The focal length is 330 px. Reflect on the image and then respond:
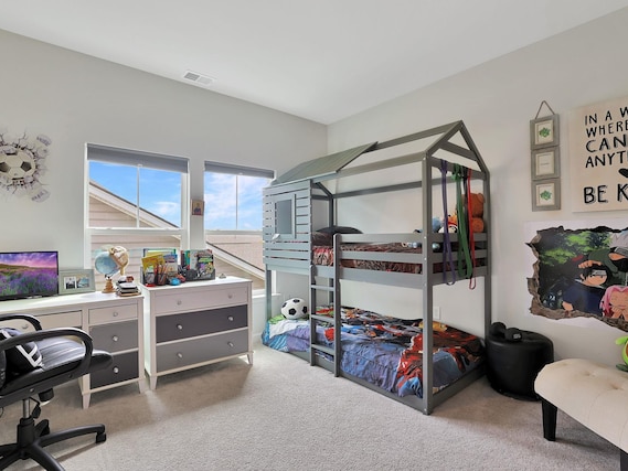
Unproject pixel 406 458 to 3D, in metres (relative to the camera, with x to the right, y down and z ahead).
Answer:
(0.46, 1.11, 1.63)

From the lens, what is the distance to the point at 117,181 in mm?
2861

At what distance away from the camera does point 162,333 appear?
241cm

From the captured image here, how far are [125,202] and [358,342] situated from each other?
237cm

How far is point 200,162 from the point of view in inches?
124

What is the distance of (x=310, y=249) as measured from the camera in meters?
2.89

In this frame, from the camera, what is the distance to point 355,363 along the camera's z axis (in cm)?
249

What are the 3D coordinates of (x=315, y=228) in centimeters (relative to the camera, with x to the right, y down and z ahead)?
(1, -8, 407)

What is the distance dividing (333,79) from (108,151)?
206 cm

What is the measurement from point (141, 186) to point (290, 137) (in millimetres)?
1728

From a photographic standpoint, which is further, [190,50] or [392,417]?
[190,50]

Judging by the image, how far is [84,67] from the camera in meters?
2.57

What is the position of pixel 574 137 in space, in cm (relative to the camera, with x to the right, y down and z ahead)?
(179, -67, 229)

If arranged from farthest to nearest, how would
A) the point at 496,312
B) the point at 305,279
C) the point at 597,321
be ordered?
the point at 305,279, the point at 496,312, the point at 597,321

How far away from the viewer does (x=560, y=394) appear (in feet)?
5.32

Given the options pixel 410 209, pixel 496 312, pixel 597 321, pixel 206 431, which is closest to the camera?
pixel 206 431

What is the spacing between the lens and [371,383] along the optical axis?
238cm

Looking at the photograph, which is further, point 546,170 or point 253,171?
point 253,171

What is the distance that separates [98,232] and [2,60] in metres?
1.36

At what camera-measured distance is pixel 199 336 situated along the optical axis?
2.58 m

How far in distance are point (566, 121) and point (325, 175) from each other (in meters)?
1.77

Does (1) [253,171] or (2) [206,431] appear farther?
(1) [253,171]

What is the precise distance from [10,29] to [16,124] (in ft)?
2.15
